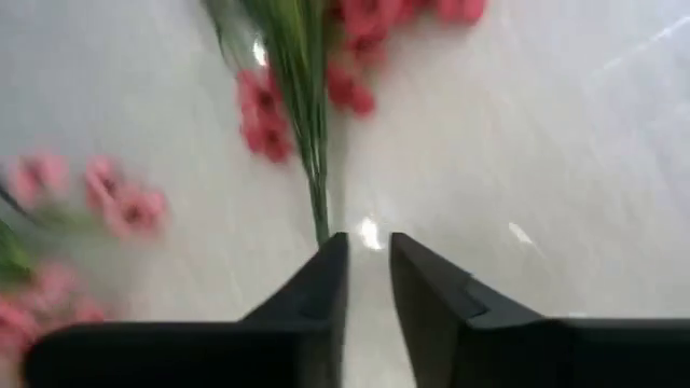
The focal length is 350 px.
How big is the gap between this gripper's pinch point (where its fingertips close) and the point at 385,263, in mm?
81

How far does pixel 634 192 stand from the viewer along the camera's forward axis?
15.8 cm

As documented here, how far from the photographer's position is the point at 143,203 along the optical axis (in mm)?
238

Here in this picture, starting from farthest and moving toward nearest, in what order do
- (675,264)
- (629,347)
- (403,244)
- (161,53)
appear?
(161,53) → (675,264) → (403,244) → (629,347)

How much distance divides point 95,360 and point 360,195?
16.6 centimetres

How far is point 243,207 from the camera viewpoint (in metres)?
0.22

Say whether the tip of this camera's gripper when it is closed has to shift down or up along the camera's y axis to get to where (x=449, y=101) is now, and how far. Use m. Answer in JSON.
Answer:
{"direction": "up", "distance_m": 0.066}

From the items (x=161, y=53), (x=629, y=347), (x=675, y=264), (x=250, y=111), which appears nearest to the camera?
(x=629, y=347)

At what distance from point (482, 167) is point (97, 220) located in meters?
0.26

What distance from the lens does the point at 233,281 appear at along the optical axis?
212 mm

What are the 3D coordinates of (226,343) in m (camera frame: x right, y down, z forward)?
(-0.011, 0.014, 0.033)

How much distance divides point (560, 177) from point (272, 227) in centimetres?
15.5

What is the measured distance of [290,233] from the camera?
8.06 inches

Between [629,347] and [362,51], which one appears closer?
[629,347]

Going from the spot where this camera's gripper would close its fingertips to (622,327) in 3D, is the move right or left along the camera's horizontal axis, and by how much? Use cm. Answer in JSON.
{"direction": "right", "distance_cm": 1.8}

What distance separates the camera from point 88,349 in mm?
33

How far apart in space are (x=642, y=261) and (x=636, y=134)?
0.191ft

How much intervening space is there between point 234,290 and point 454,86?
172 mm

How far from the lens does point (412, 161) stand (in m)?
0.19

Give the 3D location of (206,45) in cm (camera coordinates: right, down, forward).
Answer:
(-9.4, -10.0, 23.9)

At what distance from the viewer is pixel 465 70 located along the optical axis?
18.7cm

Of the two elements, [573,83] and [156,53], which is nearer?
[573,83]

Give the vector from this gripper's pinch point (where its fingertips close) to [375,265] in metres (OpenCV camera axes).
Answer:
(0.007, 0.022, 0.079)

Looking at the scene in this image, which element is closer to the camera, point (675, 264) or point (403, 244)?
point (403, 244)

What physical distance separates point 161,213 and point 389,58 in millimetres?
177

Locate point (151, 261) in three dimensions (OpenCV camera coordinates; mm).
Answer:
(-127, 47, 231)

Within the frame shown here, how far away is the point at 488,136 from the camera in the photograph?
17.9 cm
